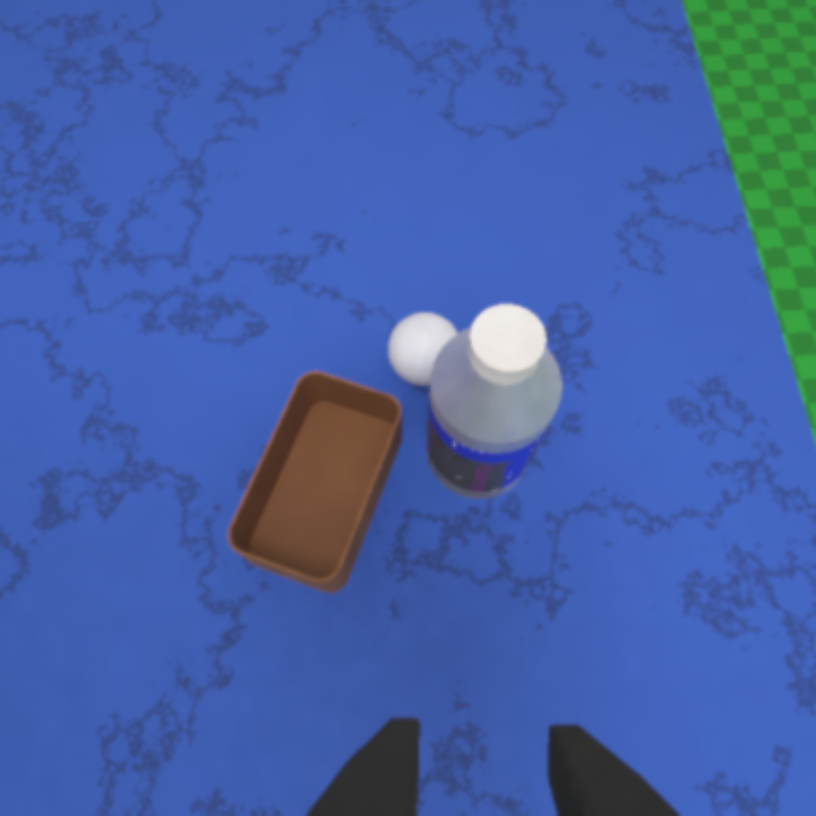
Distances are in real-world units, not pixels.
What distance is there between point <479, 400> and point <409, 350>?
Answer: 10.1 cm
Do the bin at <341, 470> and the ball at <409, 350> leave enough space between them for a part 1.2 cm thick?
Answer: yes
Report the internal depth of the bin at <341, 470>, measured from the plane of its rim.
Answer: 3.9 cm
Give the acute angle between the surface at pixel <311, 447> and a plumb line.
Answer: 90°
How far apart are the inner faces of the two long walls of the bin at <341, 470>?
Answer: 5.7 cm
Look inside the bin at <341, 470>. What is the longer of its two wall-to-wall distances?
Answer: 10.2 cm
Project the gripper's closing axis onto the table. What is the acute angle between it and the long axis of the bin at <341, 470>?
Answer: 72°
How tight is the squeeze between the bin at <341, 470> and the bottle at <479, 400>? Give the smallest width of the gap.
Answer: 1.5 cm
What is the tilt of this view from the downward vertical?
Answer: 22°
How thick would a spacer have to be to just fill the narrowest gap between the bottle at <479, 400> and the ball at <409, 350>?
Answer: 1.2 cm
